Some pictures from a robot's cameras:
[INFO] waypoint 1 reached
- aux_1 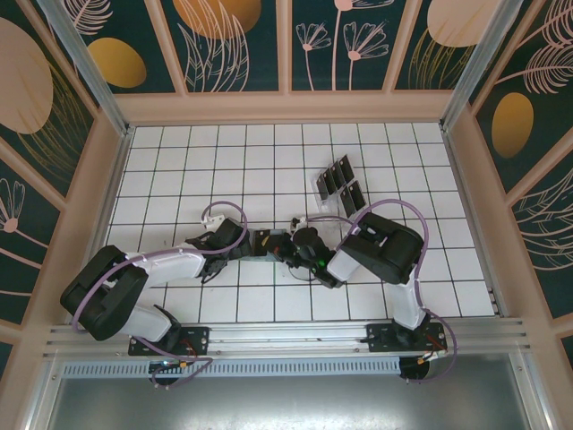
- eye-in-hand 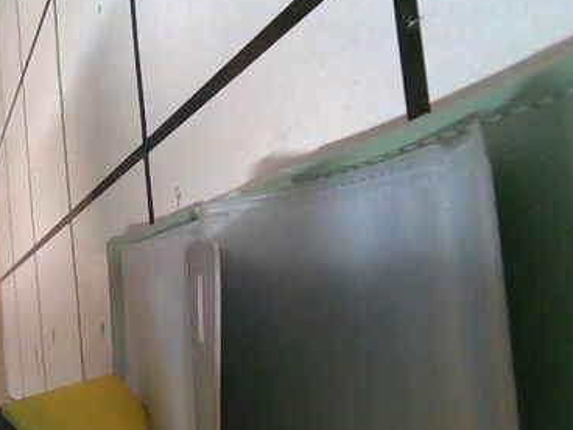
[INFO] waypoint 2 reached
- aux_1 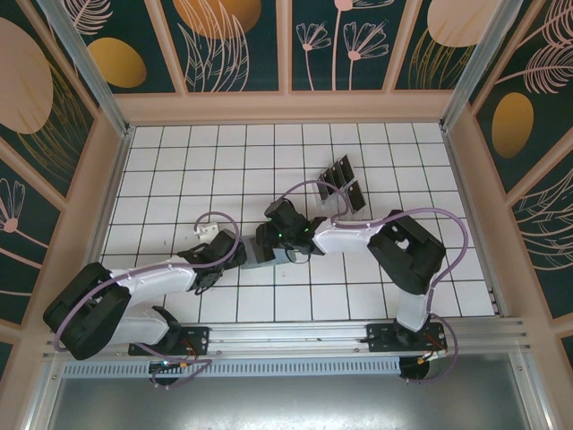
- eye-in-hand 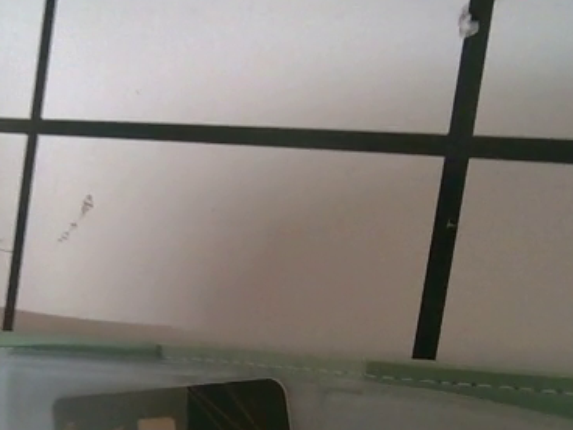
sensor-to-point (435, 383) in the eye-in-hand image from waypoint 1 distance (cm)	6.9
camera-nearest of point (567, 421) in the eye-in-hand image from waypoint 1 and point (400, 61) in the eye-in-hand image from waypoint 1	point (567, 421) in the eye-in-hand image from waypoint 1
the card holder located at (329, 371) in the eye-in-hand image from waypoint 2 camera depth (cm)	11.5
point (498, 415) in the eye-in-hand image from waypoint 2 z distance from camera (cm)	10.3
